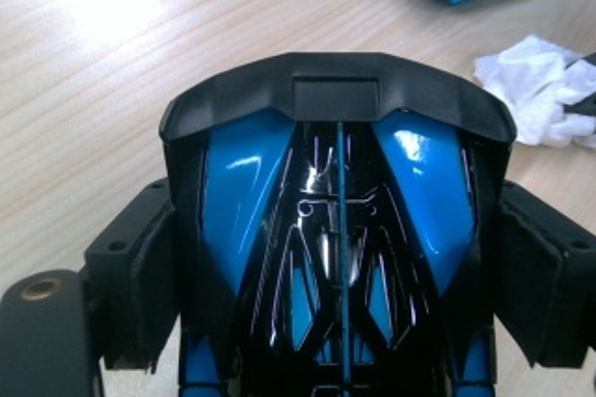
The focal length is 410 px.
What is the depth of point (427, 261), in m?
0.075
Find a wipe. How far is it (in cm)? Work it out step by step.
Location: (539, 75)
Opposite edges: (546, 144), (559, 47)
Span in the image = √((559 - 546)² + (144 - 47)²) = 98 px
Physical span ≈ 4.5 cm
Distance from the camera = focal length × physical span / span in the image = 410 × 4.5 / 98 = 18.8 cm
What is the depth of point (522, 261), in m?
0.072
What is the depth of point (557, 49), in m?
0.183
